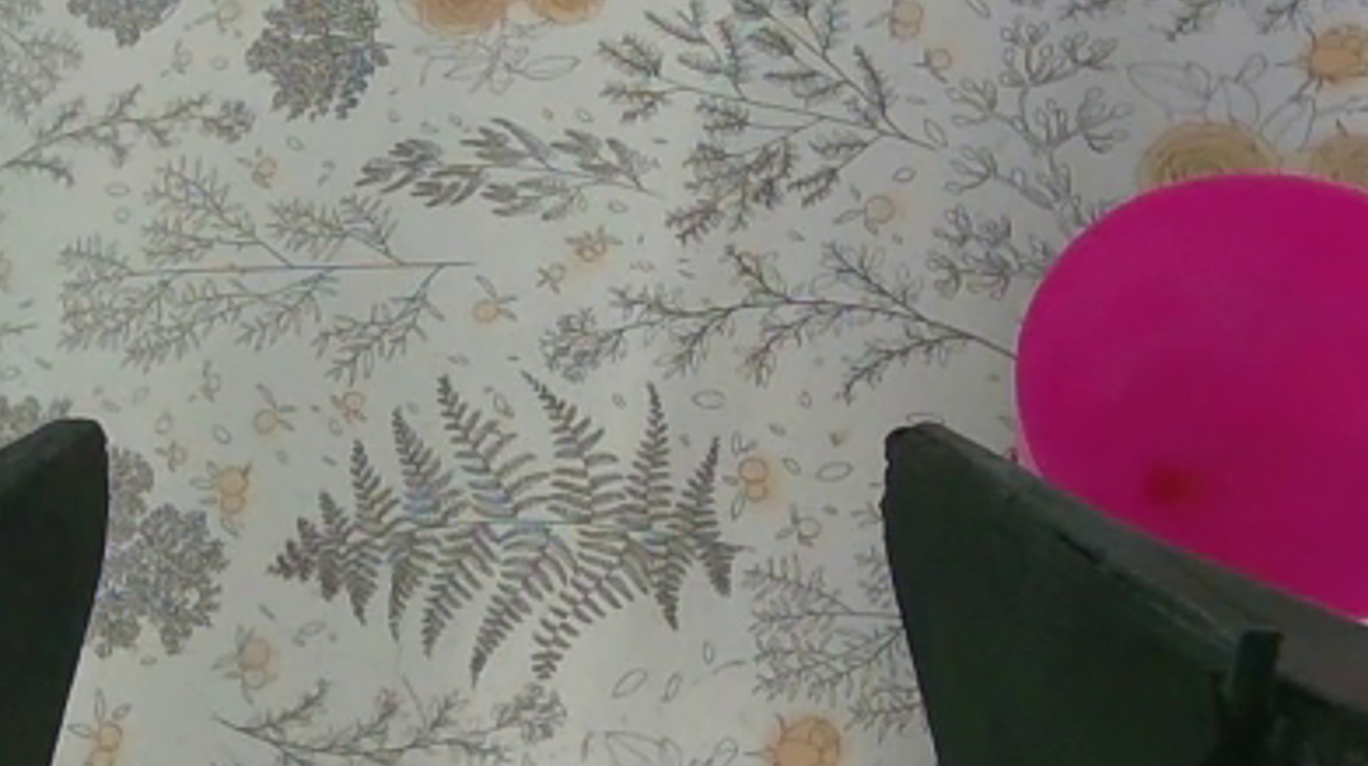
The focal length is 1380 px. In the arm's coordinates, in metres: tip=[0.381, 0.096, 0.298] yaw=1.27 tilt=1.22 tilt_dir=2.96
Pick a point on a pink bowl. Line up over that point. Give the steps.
Pink bowl: pixel (1268, 369)
Spot straight below the gripper: (798, 637)
Gap right in the image ≈ 0.106 m
Gap up in the image ≈ 0.034 m
Image right, in the arm's axes = (cos(yaw), sin(yaw)) = (cos(1.27), sin(1.27)) = (0.296, 0.955)
Image up, in the arm's axes = (-sin(yaw), cos(yaw)) = (-0.955, 0.296)
Move = gap right × image right + gap up × image up = 0.106 × (0.296, 0.955) + 0.034 × (-0.955, 0.296) = (-0.001, 0.111) m
Goal = tip + move = (0.381, 0.096) + (-0.001, 0.111) = (0.380, 0.207) m
Distance to move = √((-0.001)² + 0.111²) = 0.111 m
Lined up before the move (within 0.02 m)? 0.111 ≥ 0.02, so no
